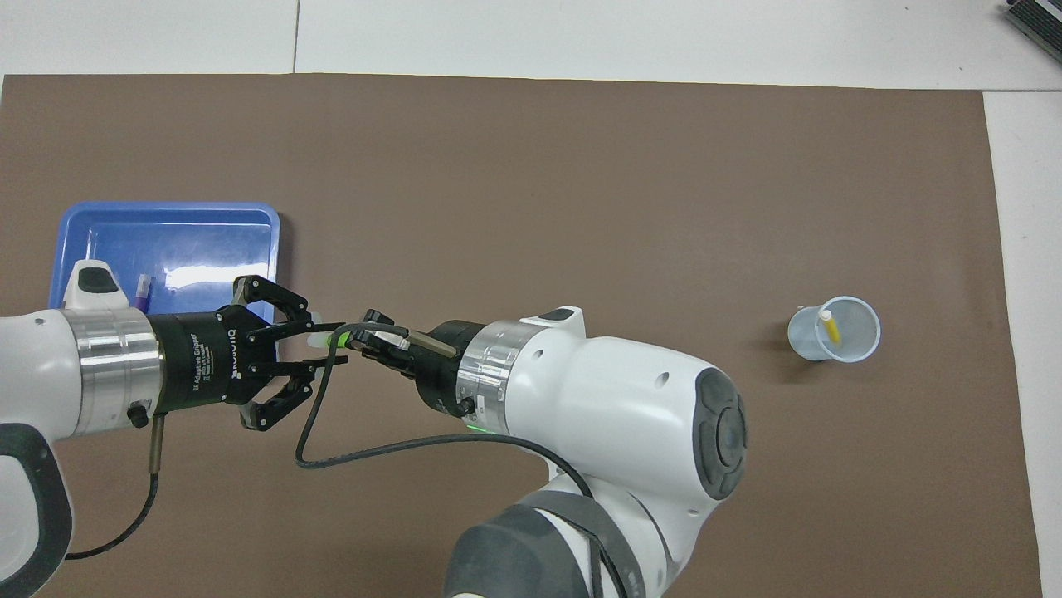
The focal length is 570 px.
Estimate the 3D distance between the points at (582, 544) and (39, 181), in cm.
104.7
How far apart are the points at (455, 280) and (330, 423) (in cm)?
28.4
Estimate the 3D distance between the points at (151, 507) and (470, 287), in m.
0.553
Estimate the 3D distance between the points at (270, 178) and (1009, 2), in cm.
126.2
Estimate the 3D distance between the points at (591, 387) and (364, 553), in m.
0.646
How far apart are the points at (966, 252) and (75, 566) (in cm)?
141.9
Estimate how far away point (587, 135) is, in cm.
92.8
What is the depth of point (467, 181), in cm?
91.4
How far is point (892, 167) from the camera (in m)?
0.926
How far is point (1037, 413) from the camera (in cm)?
86.3
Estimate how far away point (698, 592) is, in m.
0.824
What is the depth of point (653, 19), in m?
0.953
